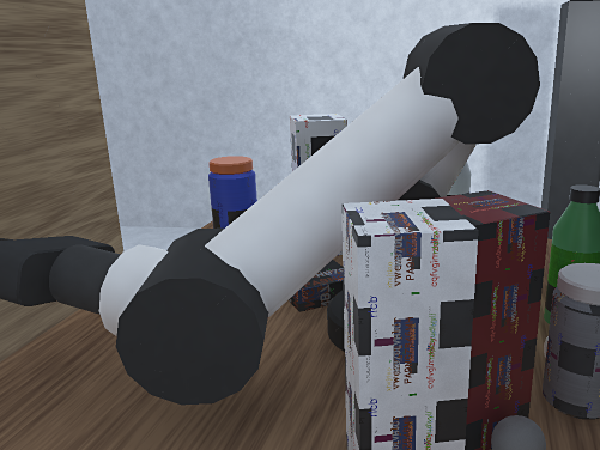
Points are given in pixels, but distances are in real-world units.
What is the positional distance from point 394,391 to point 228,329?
5.16 inches

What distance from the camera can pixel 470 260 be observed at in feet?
1.076

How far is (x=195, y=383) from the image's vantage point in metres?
0.430

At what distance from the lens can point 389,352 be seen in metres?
0.343

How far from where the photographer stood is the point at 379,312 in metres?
0.335

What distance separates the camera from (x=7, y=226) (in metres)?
0.881

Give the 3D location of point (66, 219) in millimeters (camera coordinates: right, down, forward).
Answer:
(-384, -8, 997)

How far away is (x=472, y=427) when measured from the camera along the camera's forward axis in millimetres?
418

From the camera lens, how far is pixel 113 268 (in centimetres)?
46.9

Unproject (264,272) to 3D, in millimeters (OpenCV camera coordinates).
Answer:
(-27, 37, 447)

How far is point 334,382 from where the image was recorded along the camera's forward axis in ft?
1.764

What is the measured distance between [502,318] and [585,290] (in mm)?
84
